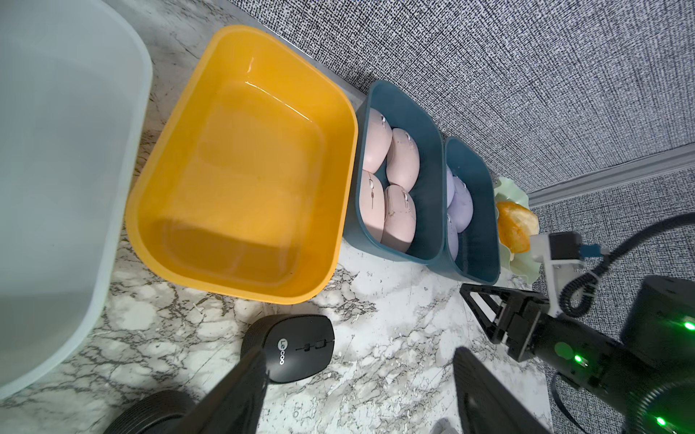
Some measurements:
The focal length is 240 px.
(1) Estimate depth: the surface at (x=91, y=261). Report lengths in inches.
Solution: About 7.3 in.
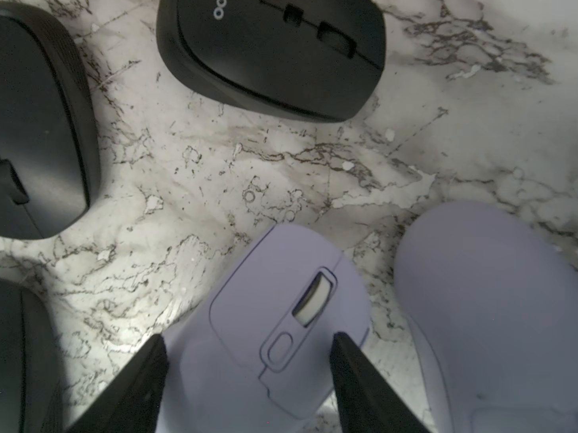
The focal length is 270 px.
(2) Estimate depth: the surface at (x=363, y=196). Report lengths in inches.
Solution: About 5.0 in.
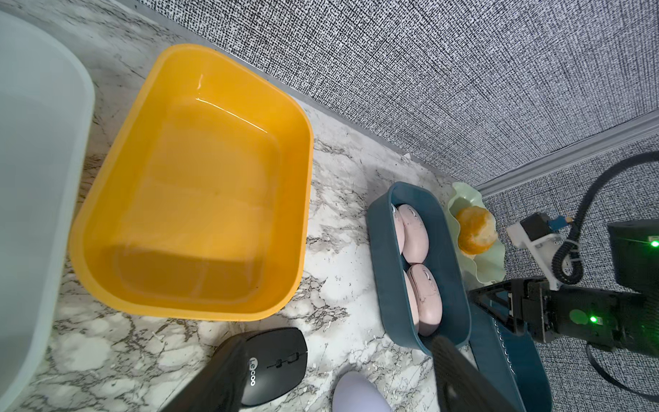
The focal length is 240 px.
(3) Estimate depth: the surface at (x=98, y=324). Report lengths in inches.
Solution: About 7.3 in.
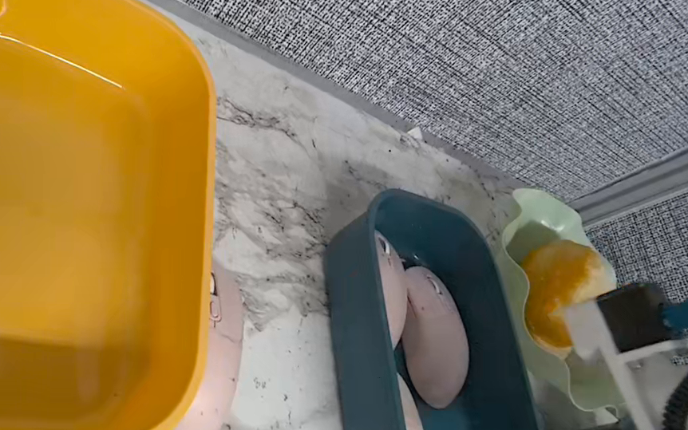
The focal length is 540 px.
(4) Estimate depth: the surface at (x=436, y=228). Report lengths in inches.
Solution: About 18.8 in.
